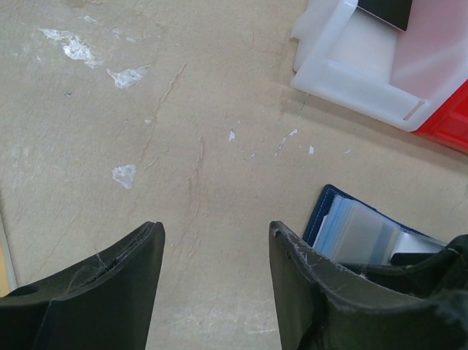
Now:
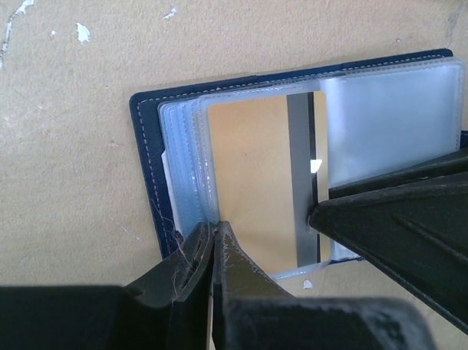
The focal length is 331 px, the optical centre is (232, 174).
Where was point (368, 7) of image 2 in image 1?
[430, 171]
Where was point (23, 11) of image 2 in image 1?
[291, 134]
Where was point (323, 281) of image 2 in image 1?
hidden
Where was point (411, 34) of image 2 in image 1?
[448, 189]
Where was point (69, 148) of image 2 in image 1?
[290, 201]
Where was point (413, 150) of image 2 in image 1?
hidden
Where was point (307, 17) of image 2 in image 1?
[403, 168]
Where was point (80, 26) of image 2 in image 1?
[311, 147]
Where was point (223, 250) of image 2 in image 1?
on the gripper
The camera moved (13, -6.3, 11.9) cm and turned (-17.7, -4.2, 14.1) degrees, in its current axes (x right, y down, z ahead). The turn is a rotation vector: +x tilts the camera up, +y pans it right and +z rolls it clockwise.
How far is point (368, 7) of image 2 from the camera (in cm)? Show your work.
Same point in image 1: (430, 171)
Lens distortion: small
With the camera's turn undone = (430, 171) rotated by (17.7, 4.2, -14.1) degrees = (461, 4)
Disparity in x = 461 - 368 = 93 px
Pixels from centre = 461 - 232 = 229 px
Depth = (focal length × move right - pixels from centre × move ahead) / disparity = (331 × 13 - 229 × 11.9) / 93 = (4303 - 2725.1) / 93 = 1577.9 / 93 = 17.0 cm
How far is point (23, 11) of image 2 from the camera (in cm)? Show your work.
Same point in image 1: (291, 134)
Lens distortion: small
With the camera's turn undone = (291, 134) rotated by (17.7, 4.2, -14.1) degrees = (297, 3)
Disparity in x = 297 - 23 = 274 px
Pixels from centre = 297 - 232 = 65 px
Depth = (focal length × move right - pixels from centre × move ahead) / disparity = (331 × 13 - 65 × 11.9) / 274 = (4303 - 773.5) / 274 = 3529.5 / 274 = 12.9 cm
